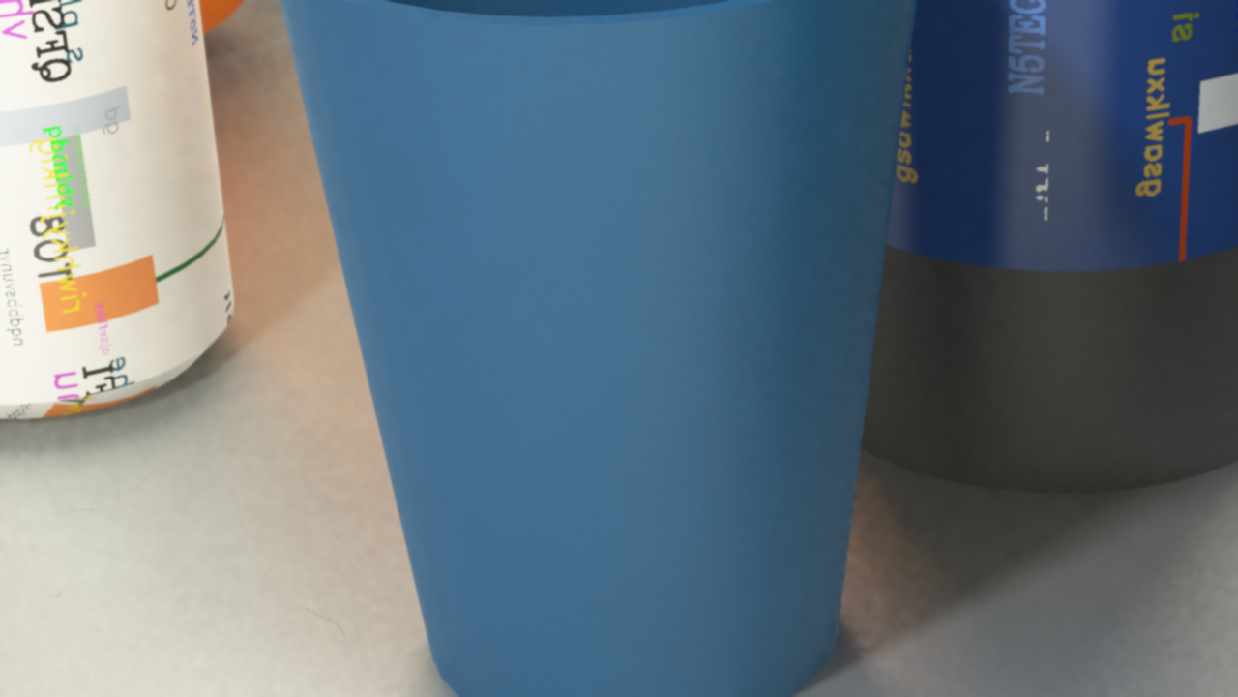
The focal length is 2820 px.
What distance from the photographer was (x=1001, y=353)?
453mm

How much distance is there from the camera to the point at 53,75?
18.58 inches

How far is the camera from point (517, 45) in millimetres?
344

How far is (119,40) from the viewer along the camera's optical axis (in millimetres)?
477

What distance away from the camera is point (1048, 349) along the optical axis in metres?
0.451

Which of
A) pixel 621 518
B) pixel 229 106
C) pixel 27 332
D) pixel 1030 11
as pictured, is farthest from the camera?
pixel 229 106

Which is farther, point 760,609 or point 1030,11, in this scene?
point 1030,11

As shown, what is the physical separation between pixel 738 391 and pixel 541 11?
81mm

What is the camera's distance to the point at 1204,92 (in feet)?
1.426

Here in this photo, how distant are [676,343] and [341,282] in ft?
0.636

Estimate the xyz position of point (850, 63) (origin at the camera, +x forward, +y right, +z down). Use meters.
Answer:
(0.361, 0.030, -0.036)

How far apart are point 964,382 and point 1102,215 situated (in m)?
0.037

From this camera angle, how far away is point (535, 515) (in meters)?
0.384

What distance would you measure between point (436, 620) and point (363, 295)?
5.4 cm

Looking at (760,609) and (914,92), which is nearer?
(760,609)

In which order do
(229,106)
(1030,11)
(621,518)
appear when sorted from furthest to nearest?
(229,106) > (1030,11) > (621,518)

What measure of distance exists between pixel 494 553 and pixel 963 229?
10.2 cm

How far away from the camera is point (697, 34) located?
344 millimetres

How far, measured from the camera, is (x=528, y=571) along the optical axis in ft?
1.279

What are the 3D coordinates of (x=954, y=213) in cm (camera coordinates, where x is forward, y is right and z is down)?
(44.6, 5.3, -2.1)

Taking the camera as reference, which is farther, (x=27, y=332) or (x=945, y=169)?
(x=27, y=332)

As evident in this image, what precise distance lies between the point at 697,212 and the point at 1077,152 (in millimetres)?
100

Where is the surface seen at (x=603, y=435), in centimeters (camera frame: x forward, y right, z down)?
(37.4, -0.2, 1.2)
